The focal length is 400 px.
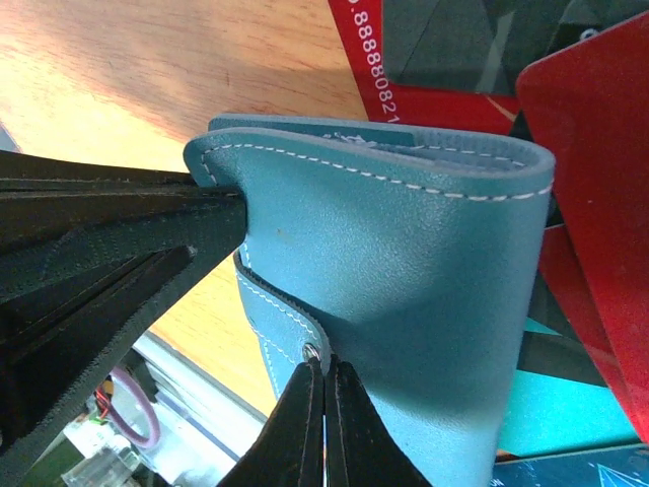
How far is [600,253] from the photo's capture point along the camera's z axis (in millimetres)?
62

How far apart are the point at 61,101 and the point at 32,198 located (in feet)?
0.37

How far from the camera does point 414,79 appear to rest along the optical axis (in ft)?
0.22

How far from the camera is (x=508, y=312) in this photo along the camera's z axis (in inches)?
2.55

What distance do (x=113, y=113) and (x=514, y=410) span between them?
15.0 cm

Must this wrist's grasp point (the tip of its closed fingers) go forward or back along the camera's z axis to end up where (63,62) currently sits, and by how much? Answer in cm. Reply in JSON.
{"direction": "forward", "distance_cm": 3.9}

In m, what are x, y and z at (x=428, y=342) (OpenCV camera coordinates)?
(0.020, 0.019, 0.074)

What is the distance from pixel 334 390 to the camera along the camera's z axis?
8.2 centimetres

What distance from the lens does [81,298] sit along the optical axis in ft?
0.30

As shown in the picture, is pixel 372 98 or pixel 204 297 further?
pixel 204 297

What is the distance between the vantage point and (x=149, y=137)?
0.422 feet

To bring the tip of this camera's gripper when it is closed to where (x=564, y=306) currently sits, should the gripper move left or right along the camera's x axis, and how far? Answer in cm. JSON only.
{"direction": "right", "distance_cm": 4.4}

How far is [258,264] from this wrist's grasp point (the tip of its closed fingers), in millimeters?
34

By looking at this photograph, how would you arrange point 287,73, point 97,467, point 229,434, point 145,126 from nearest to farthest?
point 287,73, point 145,126, point 229,434, point 97,467

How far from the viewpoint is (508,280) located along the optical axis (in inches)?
2.41

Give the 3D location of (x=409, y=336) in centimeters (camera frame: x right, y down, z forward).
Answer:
(1.7, 1.8, 7.6)

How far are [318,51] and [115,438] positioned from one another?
78.4cm

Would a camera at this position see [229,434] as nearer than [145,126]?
No

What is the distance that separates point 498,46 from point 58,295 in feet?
0.33

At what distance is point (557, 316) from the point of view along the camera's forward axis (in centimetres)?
7.4

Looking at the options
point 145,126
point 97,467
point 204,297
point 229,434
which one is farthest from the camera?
point 97,467

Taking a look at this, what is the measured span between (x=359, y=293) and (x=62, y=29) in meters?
0.13

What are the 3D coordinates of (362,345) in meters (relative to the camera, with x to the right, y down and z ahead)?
(0.009, 0.023, 0.087)

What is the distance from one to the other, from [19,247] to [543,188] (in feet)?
0.24

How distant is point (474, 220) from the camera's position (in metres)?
0.06

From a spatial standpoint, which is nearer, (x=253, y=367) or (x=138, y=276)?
(x=138, y=276)

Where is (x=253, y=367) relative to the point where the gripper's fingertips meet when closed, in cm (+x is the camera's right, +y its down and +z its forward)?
(-3.3, 2.6, 9.1)
